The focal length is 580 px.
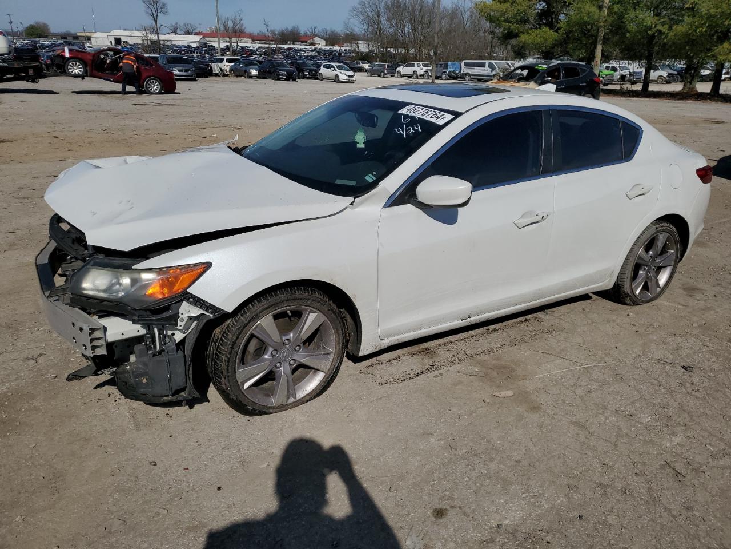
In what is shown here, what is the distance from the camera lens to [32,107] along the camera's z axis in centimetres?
1708

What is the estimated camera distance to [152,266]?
8.68 feet

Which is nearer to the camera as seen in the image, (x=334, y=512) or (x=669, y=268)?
(x=334, y=512)

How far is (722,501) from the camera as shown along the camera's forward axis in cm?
268

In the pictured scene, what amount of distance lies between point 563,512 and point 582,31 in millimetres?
43073

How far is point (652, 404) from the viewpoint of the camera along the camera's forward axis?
341 centimetres

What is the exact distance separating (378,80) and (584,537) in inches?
1941

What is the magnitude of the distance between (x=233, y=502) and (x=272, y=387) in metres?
0.72

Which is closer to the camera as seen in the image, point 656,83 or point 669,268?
point 669,268

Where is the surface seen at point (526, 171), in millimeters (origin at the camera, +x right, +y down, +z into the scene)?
(1018, -649, 3660)

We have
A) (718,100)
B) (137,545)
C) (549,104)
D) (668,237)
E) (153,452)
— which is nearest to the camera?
(137,545)

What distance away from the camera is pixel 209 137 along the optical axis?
40.8ft

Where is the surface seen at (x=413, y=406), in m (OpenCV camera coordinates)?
(0.27, 0.76, 3.31)

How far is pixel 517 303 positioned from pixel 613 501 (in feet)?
4.80

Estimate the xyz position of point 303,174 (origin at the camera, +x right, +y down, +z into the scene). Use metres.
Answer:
(-0.37, -0.60, 3.49)

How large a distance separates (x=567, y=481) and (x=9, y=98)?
73.7 feet

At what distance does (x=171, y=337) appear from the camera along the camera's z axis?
2.71 meters

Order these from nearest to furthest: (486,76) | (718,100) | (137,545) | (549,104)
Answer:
(137,545) → (549,104) → (718,100) → (486,76)

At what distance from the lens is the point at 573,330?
4.32m

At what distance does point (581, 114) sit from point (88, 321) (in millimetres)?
3327

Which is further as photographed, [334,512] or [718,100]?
[718,100]

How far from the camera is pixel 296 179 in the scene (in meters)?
3.40

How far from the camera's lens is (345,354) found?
3795 millimetres
